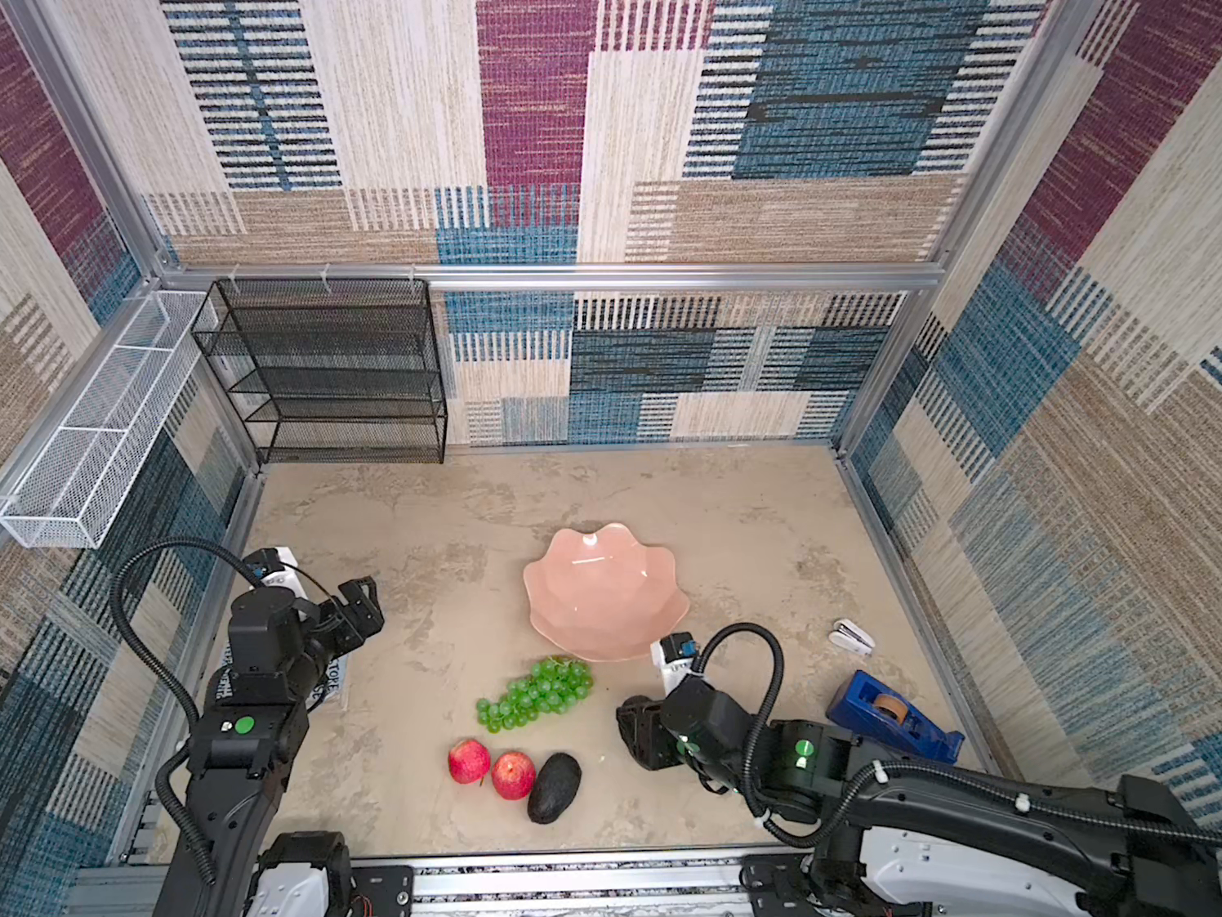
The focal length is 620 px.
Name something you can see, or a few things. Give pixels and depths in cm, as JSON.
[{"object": "red fake apple", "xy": [514, 774], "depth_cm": 79.5}, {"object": "black mesh shelf rack", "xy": [316, 370], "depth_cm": 113.2}]
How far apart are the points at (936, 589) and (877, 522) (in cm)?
18.7
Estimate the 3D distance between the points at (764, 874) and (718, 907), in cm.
6.9
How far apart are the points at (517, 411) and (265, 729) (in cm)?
80.0
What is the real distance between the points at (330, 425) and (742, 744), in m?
0.95
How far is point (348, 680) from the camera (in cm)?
90.9
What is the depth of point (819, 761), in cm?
55.6
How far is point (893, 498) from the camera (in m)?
1.13
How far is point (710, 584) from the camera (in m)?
1.03
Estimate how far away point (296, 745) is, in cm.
55.1
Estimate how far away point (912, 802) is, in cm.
50.6
